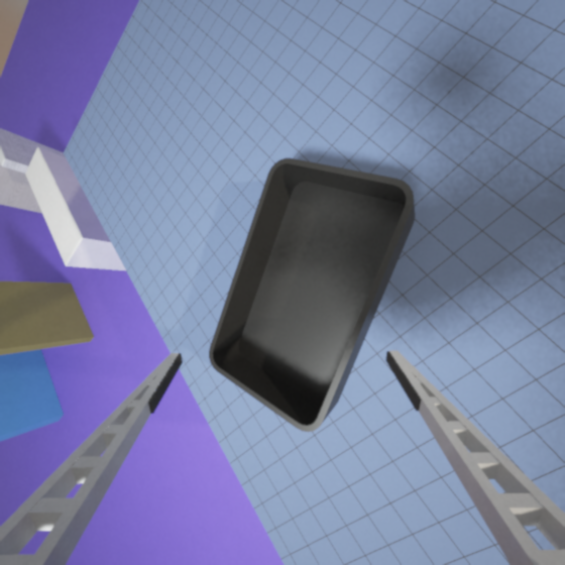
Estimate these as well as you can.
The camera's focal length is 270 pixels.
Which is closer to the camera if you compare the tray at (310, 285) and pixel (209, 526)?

The tray at (310, 285).

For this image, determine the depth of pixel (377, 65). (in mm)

About 190 mm.

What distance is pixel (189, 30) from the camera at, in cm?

About 28.0 cm.

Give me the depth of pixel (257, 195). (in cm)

About 23.3 cm.

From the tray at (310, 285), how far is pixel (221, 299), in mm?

About 90 mm.

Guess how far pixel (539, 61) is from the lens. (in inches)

About 5.9 in.

